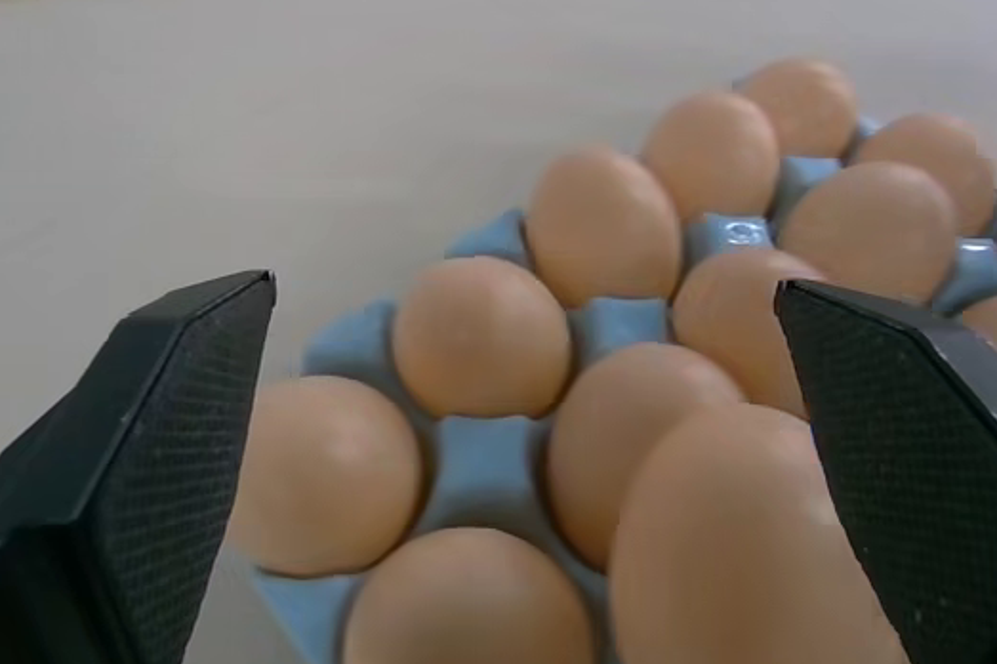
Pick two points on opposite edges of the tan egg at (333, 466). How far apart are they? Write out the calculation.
True size ≈ 3.7 cm
Edges: (311, 574), (351, 380)
Apparent size = √((351 - 311)² + (574 - 380)²) = 198 px
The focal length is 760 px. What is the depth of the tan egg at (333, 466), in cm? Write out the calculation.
Distance = focal length × true size / apparent size = 760 × 3.7 / 198 = 14.2 cm
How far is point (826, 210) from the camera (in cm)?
19.2
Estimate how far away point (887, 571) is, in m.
0.077
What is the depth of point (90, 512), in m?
0.056
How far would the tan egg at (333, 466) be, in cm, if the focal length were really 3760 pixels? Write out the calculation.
Distance = focal length × true size / apparent size = 3760 × 3.7 / 198 = 70.3 cm
